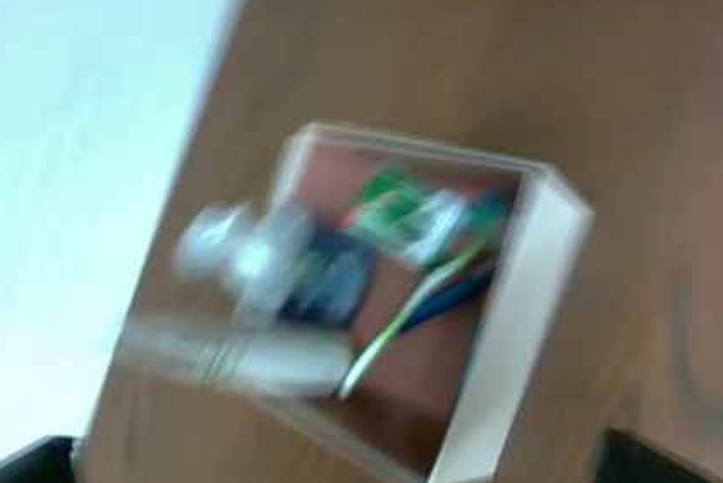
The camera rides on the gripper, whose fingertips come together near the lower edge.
### How far are the fingers' ends from the green packet?
A: 332 mm
B: 191 mm
A

